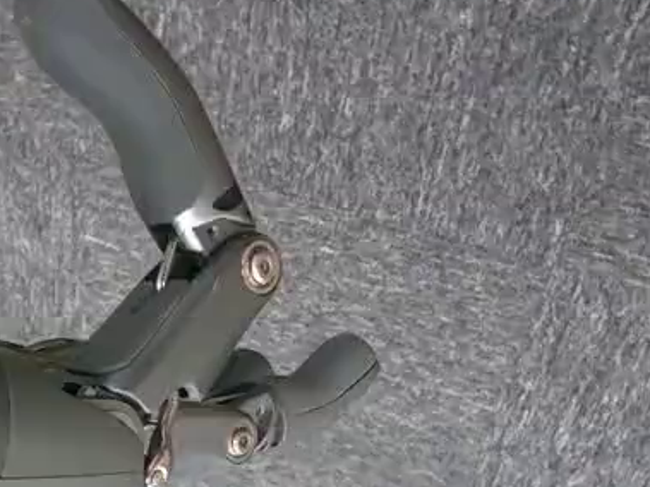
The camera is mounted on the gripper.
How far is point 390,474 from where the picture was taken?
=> about 845 millimetres
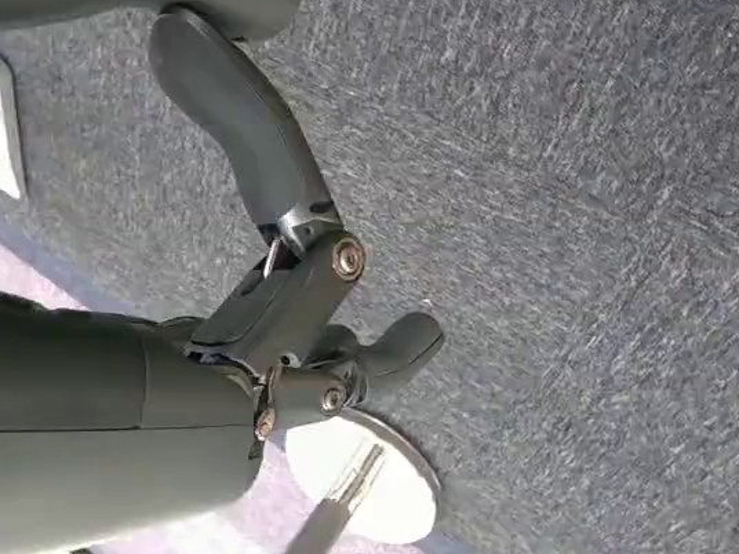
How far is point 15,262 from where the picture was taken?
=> about 1395 millimetres
